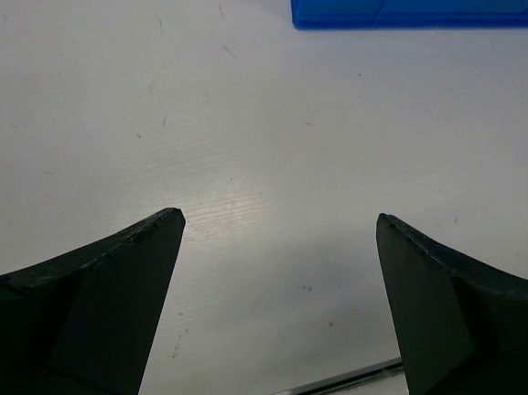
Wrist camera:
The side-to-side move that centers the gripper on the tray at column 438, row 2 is 14.8 centimetres right.
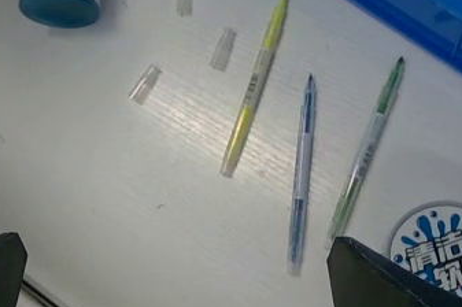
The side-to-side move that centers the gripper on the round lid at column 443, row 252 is 14.1 centimetres right.
